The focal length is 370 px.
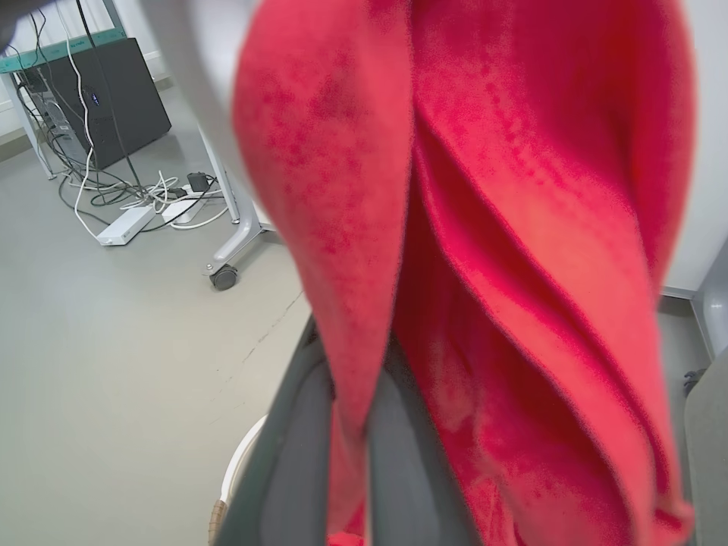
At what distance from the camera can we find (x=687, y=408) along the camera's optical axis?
16.89 inches

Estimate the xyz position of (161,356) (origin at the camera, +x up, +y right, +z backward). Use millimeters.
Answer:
(-172, -414, -741)

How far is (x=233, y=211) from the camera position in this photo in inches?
43.51

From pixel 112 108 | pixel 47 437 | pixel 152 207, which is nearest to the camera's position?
pixel 47 437

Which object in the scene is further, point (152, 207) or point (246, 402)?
point (152, 207)

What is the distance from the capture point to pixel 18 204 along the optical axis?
1.45 metres

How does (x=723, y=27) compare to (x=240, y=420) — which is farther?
(x=240, y=420)

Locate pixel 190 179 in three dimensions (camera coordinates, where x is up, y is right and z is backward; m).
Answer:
(0.322, -0.596, -1.246)

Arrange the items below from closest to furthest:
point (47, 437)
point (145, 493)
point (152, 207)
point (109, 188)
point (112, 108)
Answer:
1. point (145, 493)
2. point (47, 437)
3. point (152, 207)
4. point (109, 188)
5. point (112, 108)

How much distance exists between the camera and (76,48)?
138.2 centimetres

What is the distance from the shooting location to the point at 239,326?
0.78m

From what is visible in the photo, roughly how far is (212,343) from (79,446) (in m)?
0.28

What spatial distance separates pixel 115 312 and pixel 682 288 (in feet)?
3.81

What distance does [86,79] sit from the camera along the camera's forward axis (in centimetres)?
144.9

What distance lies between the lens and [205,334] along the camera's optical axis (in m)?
0.77

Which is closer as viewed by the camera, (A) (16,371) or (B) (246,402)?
(B) (246,402)

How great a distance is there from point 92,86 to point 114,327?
50.18 inches

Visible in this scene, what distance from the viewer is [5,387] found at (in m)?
0.72

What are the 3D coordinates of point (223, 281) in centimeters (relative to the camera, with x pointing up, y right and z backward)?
(-2.1, -33.3, -86.4)

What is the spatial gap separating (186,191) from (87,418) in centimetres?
83.6

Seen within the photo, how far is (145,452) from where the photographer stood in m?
0.59

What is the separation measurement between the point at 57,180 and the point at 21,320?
1056 mm

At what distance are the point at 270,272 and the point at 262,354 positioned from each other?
0.25m
